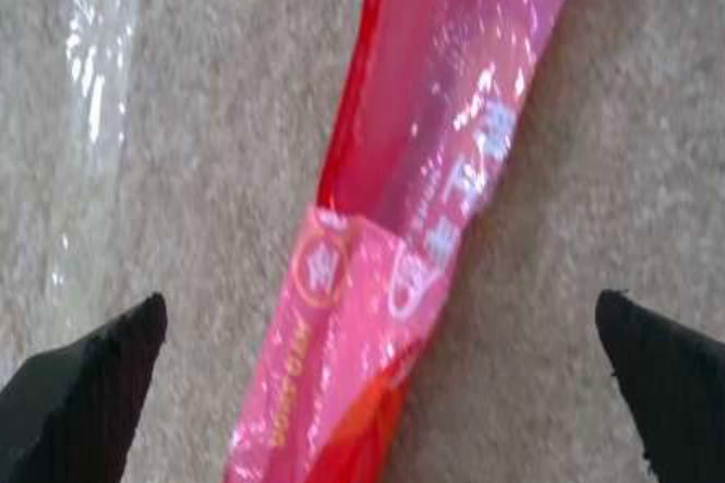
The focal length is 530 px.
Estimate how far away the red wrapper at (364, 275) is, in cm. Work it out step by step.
True size ≈ 4.6 cm
Opposite edges: (294, 252), (445, 302)
Size in pixels = √((445 - 294)² + (302 - 252)²) = 159 px
Distance from the camera = focal length · true size / size in pixels = 530 · 4.6 / 159 = 15.3 cm
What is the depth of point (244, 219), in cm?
19.8
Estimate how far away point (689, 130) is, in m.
0.136
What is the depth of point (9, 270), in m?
0.261
